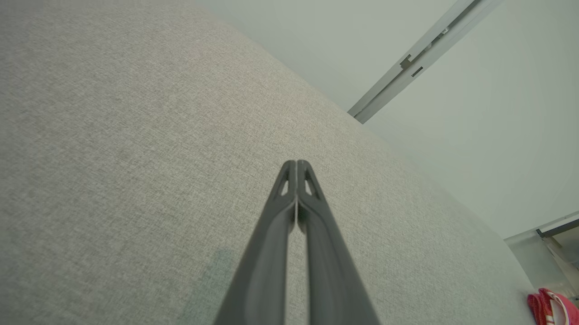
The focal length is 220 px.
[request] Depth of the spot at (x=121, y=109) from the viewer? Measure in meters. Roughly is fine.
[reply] approximately 0.17 m
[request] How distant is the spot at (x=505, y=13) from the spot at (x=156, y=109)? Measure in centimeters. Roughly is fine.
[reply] approximately 77 cm
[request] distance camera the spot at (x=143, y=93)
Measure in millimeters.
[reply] approximately 188 mm
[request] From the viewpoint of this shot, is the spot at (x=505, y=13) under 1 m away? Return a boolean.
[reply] true
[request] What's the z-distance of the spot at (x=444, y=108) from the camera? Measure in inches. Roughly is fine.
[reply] approximately 26 in
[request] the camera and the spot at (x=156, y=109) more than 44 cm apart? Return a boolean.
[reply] false
